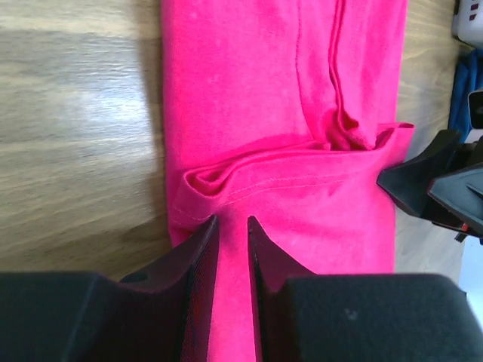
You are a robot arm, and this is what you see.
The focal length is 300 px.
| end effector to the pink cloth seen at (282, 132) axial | 5.1 centimeters. |
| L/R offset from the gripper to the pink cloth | 2.9 centimeters right. |
